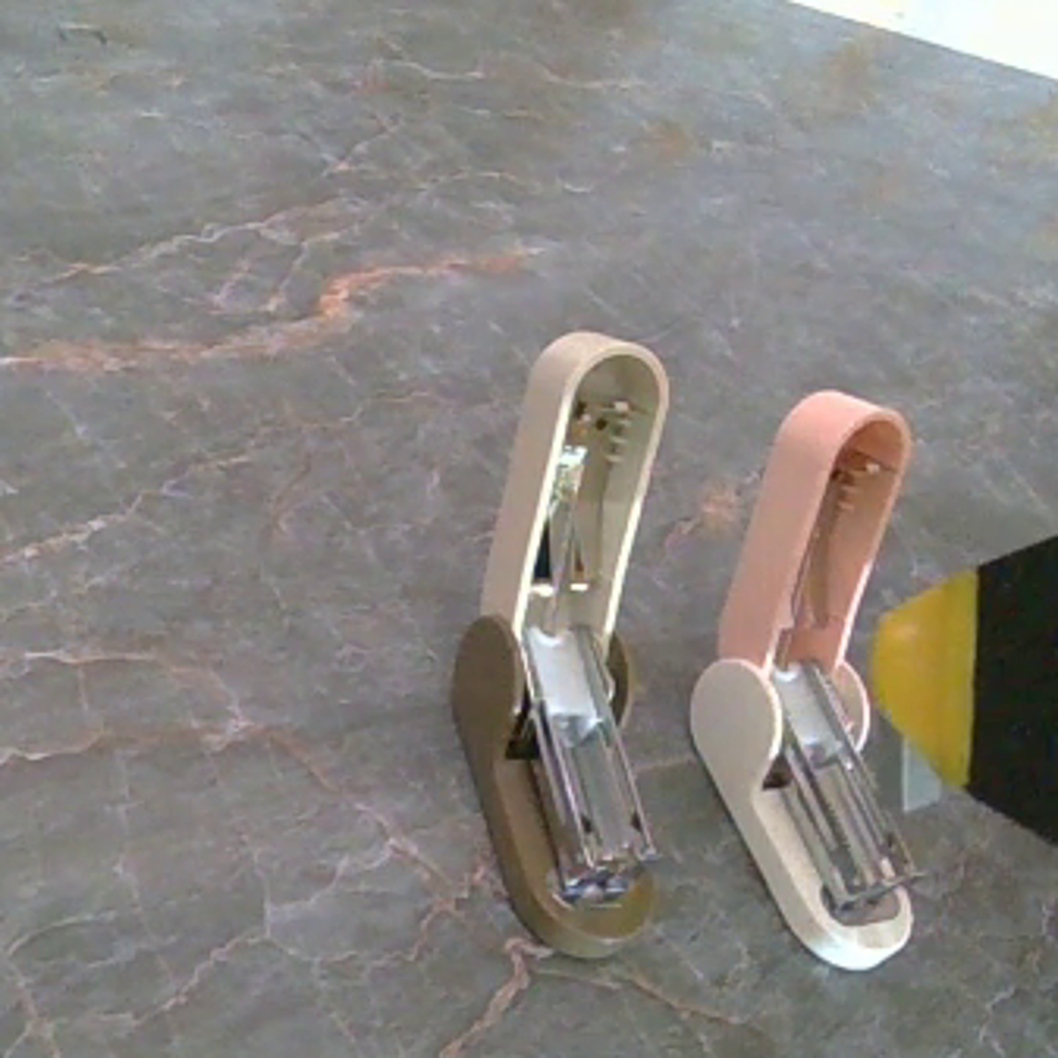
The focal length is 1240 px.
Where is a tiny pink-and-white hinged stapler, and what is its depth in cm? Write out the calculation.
Pixel: (777, 711)
Opposite edges: (800, 403), (804, 943)
Size in pixels = sqrt((804 - 800)^2 + (943 - 403)^2) = 540 px
Physical size ≈ 10.6 cm
Distance = focal length * physical size / size in pixels = 1240 * 10.6 / 540 = 24.3 cm
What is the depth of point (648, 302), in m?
0.371
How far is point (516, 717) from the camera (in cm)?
23.1
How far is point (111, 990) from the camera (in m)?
0.194
